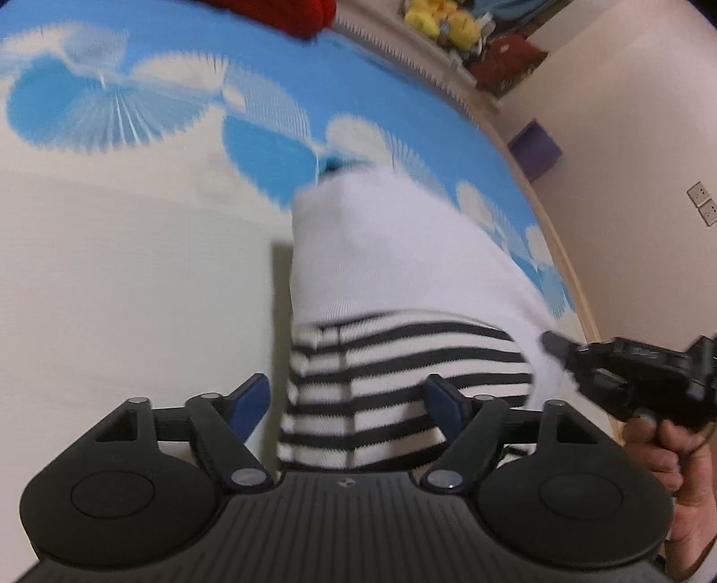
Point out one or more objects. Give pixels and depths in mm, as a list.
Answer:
- cloud-print sheet (135, 268): 192 mm
- purple box (535, 150): 1137 mm

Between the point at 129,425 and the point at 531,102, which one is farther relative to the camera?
the point at 531,102

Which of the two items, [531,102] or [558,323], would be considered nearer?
[558,323]

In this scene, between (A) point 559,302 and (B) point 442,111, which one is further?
(B) point 442,111

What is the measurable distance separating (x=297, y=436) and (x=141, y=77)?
431 mm

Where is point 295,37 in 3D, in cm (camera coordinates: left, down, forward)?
(12.8, -60.7, 59.4)

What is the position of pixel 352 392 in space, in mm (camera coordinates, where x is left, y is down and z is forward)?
(-1, 42, 147)

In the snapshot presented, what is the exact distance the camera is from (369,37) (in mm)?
940

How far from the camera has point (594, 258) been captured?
3.331 feet

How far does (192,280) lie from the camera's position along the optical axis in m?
0.216

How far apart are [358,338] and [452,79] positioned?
1.425 metres

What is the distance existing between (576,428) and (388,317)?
0.105 metres

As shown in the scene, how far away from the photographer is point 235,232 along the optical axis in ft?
0.850

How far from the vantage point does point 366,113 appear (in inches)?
21.84

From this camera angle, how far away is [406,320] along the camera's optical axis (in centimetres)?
16.4

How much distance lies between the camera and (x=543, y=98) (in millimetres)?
1092

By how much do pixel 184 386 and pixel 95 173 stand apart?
0.191 meters

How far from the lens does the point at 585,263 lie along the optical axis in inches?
41.14
